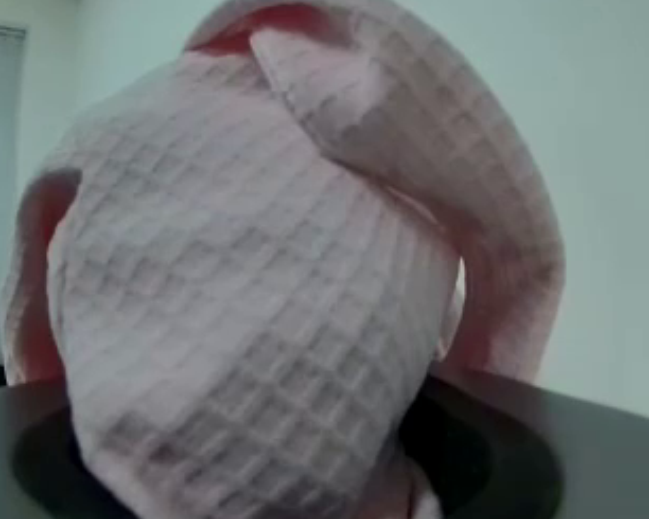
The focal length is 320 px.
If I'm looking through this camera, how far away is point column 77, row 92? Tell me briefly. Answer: The camera depth at point column 77, row 92 is 1202 mm.
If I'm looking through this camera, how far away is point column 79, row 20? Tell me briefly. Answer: The camera depth at point column 79, row 20 is 1208 mm.
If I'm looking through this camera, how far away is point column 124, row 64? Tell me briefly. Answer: The camera depth at point column 124, row 64 is 779 mm.
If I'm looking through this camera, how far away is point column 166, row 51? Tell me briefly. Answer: The camera depth at point column 166, row 51 is 606 mm.
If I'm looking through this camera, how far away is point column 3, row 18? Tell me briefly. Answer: The camera depth at point column 3, row 18 is 955 mm.
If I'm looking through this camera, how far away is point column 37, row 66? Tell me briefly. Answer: The camera depth at point column 37, row 66 is 1205 mm.
